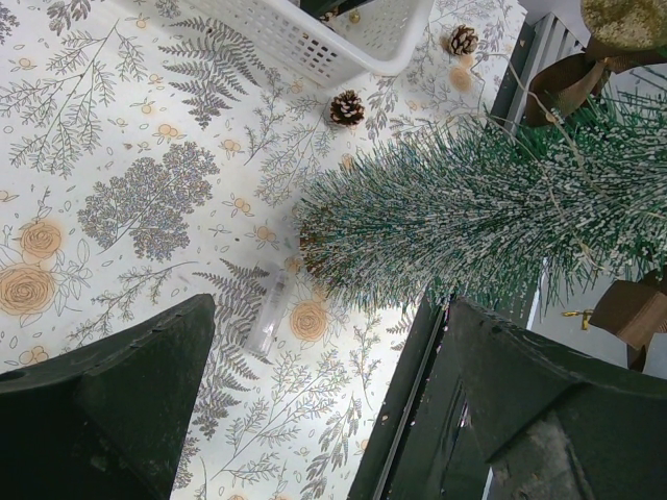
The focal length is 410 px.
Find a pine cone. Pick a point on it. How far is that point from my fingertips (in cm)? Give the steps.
Where the fingertips would meet: pixel (329, 306), depth ≈ 14.9 cm
Pine cone: pixel (346, 104), depth ≈ 43.8 cm
Forward = object depth − fingertip depth = 43.8 − 14.9 = 28.9 cm
Right of the fingertips ≈ 1.4 cm
Down from the fingertips ≈ -18.0 cm
Total distance = √(forward² + right² + down²) = √(28.9² + 1.4² + (-18.0)²) = 34.1 cm
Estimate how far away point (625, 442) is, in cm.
6.0
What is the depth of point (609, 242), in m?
0.156
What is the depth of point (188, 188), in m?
0.379
